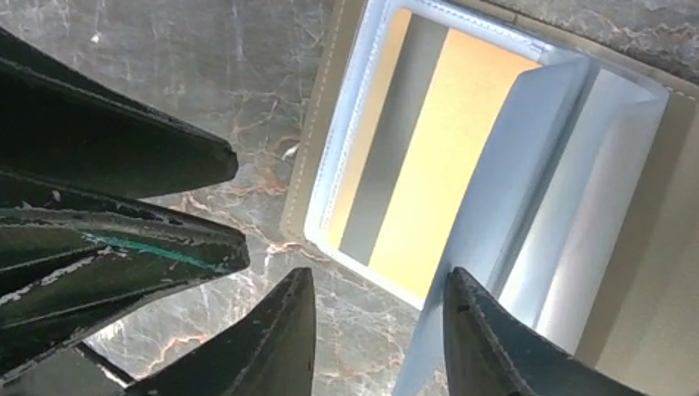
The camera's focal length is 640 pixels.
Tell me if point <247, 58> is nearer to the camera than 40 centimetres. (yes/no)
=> yes
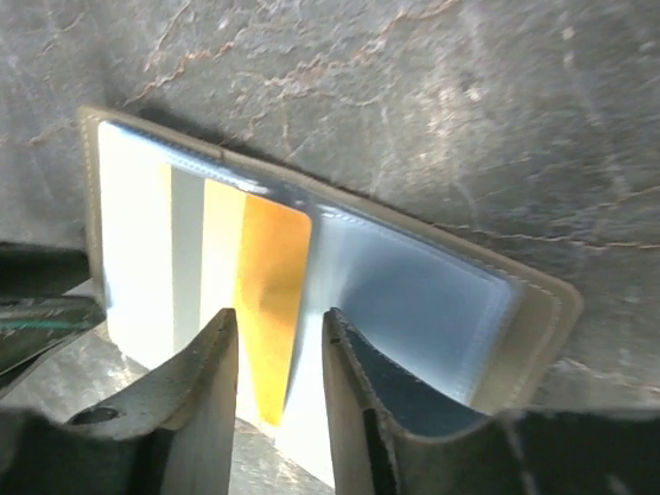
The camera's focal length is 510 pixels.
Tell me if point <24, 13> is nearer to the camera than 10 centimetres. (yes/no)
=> no
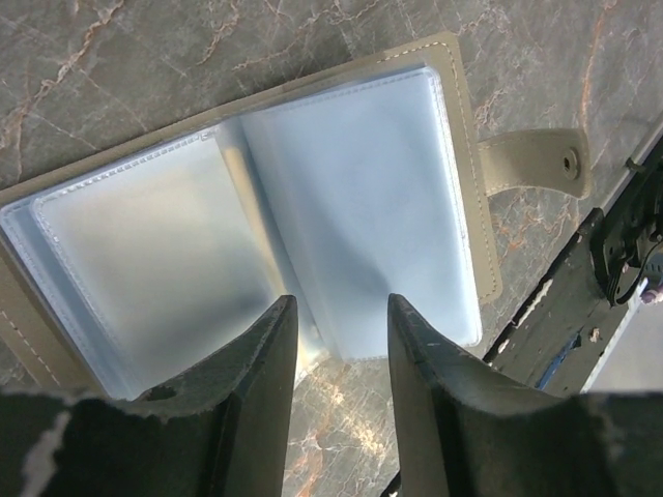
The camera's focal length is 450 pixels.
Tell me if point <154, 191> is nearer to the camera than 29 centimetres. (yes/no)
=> yes
